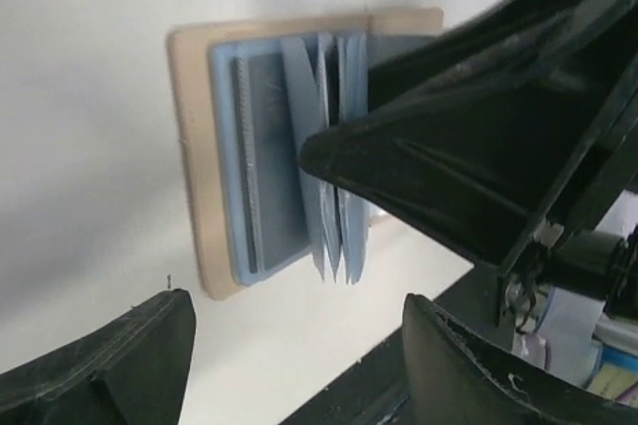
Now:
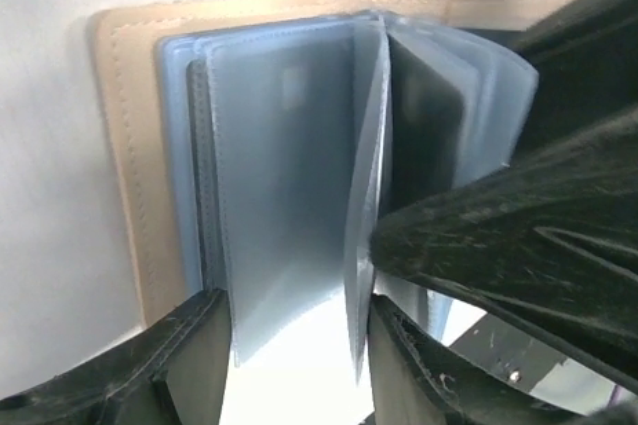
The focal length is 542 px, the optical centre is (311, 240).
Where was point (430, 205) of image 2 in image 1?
moved
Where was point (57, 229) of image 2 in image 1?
[141, 164]
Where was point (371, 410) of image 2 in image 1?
[331, 379]
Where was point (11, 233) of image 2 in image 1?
[116, 160]
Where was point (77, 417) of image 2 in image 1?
on the gripper
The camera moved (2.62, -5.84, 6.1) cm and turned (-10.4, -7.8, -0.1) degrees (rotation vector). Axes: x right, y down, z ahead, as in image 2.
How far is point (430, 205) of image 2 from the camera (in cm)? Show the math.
Same point in image 1: it moved, so can't triangulate
Depth by eye: about 11.3 cm
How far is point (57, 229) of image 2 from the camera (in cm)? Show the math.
Same point in image 1: (141, 164)
Lens distortion: small
Without the rotation = (141, 164) rotated by (10.4, 7.8, 0.1) degrees = (214, 64)
Disparity in y = 64 - 229 = -165 px
Pixels from centre = 64 - 240 = -176 px
Depth = (focal length * move down - pixels from centre * move ahead) / disparity = (542 * (-5.84) - (-176) * 6.1) / (-165) = (-3165.28 - (-1073.6)) / (-165) = -2091.68 / (-165) = 12.7 cm
